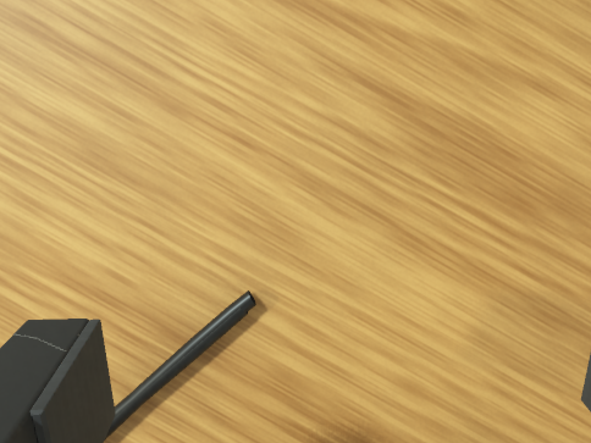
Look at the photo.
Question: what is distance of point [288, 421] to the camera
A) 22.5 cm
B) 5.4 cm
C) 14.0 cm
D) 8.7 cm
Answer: C)

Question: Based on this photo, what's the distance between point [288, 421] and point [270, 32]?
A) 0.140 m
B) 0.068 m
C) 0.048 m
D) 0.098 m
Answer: D)

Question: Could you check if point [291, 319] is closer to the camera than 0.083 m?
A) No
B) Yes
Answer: A)

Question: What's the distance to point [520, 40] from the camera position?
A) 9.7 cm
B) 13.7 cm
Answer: B)

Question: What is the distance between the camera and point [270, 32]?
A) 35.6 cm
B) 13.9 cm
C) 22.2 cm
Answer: B)

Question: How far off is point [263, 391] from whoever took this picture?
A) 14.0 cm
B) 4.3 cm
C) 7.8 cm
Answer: A)

